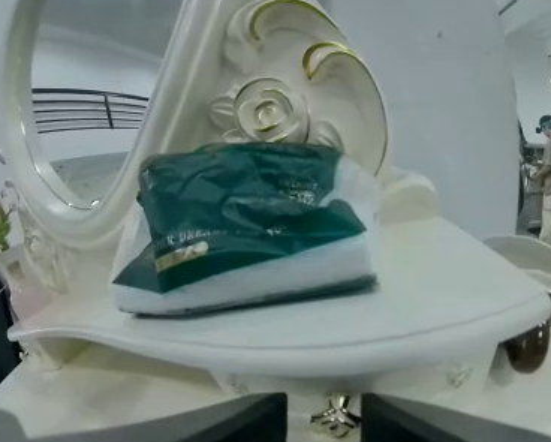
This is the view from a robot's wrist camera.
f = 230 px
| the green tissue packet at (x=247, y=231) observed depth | 98 millimeters |
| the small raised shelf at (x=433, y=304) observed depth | 68 millimeters |
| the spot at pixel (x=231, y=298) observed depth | 95 millimeters |
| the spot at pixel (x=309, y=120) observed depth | 164 millimeters |
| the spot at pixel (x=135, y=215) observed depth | 160 millimeters |
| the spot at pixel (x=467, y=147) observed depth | 171 millimeters |
